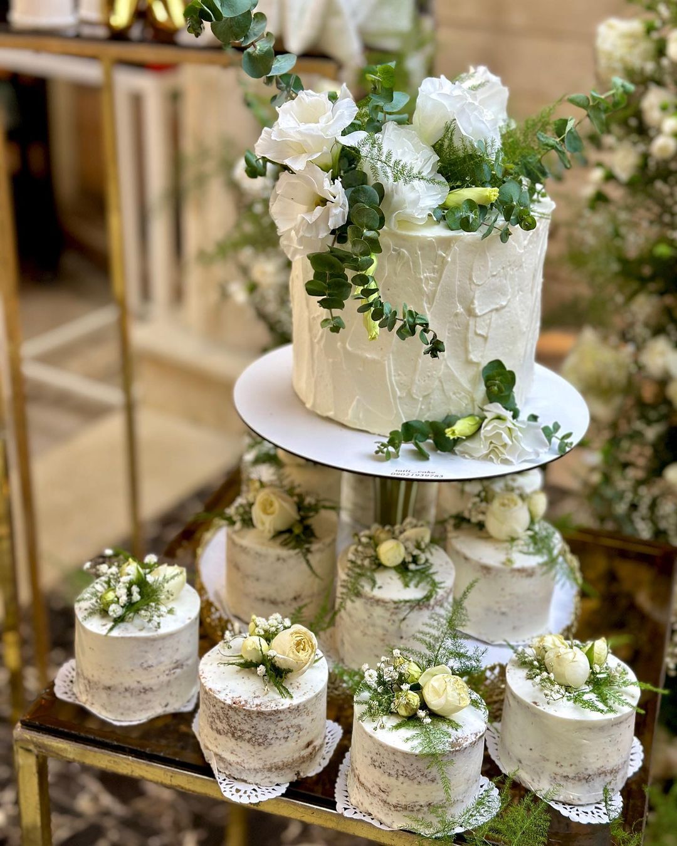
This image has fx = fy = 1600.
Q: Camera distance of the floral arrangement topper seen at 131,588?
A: 125.3cm
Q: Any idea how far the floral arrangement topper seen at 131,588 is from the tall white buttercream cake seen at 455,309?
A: 33.3cm
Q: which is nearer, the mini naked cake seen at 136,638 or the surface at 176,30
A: the mini naked cake seen at 136,638
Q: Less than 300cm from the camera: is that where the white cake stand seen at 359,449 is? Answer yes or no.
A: yes
